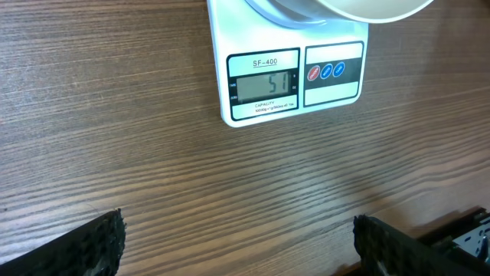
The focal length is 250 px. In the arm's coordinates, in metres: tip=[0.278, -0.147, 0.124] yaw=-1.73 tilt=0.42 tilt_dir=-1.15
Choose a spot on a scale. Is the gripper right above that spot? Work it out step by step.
Scale: at (289, 56)
Going straight down, the gripper lands at: (189, 142)
Error right in the image ≈ 0.084 m
Error up in the image ≈ 0.075 m
Image right, in the arm's axes = (cos(yaw), sin(yaw)) = (cos(-1.73), sin(-1.73)) = (-0.159, -0.987)
Image up, in the arm's axes = (-sin(yaw), cos(yaw)) = (0.987, -0.159)
Move = error right * image right + error up * image up = 0.084 * (-0.159, -0.987) + 0.075 * (0.987, -0.159) = (0.061, -0.095) m
Target = tip + move = (0.278, -0.147) + (0.061, -0.095) = (0.339, -0.242) m
Distance to move = sqrt(0.061^2 + (-0.095)^2) = 0.113 m
Lined up (within 0.02 m)? 0.113 >= 0.02, so no
